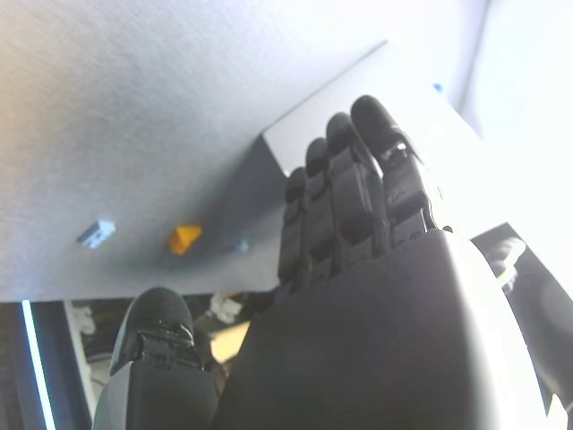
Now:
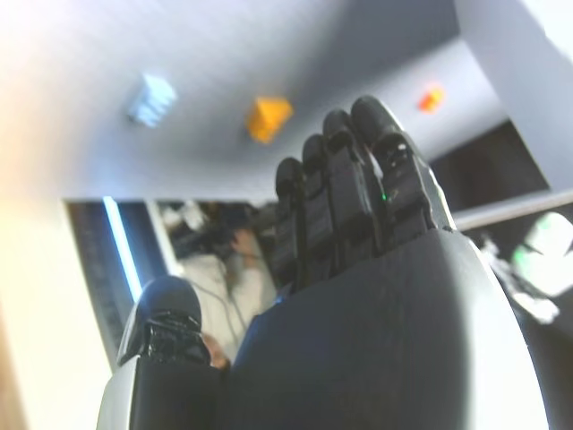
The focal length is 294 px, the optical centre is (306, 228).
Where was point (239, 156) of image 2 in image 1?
[160, 262]
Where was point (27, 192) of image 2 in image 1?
out of view
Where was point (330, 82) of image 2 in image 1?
[230, 215]
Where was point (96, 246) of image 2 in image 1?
[5, 348]
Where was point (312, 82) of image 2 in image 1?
[217, 216]
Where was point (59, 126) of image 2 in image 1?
[25, 250]
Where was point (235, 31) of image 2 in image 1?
[162, 196]
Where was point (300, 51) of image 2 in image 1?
[205, 202]
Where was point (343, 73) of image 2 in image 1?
[238, 210]
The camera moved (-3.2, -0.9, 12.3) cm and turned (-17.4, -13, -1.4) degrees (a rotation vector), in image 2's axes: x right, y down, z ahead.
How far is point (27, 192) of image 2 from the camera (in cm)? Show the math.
Same point in image 1: out of view, so can't triangulate
Depth ≈ 23.8 cm
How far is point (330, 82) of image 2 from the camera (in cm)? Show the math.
Same point in image 1: (230, 215)
Lens distortion: small
Corrected for the turn = (230, 215) rotated by (17.4, 13, 1.4) degrees = (298, 122)
Shift in y = 122 - 82 = 40 px
Pixels from centre = 122 - 228 = -106 px
Depth = (focal length · move down - pixels from centre · move ahead) / shift = (294 · (-0.9) - (-106) · 12.3) / 40 = (-264.6 - (-1303.8)) / 40 = 1039.2 / 40 = 26.0 cm
